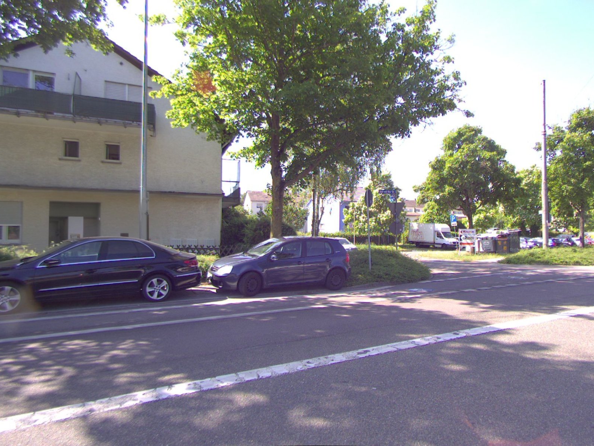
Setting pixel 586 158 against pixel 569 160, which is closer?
pixel 586 158

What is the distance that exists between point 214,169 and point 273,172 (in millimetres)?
6497

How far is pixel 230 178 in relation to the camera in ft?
66.2

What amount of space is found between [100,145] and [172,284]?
11.3 metres

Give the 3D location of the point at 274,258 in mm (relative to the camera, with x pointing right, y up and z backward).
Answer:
(-575, -921, -9806)

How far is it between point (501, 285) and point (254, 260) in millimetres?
6925

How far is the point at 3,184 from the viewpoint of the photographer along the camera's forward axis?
15113 millimetres

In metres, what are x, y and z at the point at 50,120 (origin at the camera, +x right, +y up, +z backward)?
(-10.31, 4.11, -16.15)

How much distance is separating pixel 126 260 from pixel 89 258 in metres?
0.69

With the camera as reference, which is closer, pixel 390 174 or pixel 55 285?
pixel 55 285

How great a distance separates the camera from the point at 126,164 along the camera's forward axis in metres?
17.5

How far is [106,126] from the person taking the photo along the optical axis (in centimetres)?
1691

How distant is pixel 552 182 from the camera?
23541 mm

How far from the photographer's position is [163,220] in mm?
17999

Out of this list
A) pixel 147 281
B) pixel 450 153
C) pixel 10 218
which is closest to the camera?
pixel 147 281

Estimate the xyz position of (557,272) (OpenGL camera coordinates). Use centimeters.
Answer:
(969, -176, -1297)

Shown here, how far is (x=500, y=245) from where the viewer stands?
1193 inches

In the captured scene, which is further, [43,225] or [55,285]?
[43,225]

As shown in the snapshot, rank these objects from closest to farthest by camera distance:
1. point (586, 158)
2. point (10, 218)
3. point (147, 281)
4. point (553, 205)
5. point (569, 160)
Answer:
point (147, 281), point (10, 218), point (586, 158), point (569, 160), point (553, 205)

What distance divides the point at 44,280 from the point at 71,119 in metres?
10.8

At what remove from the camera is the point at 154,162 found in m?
17.9

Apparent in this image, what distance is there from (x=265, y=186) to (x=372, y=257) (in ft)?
16.3

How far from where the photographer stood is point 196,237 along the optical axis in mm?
18470
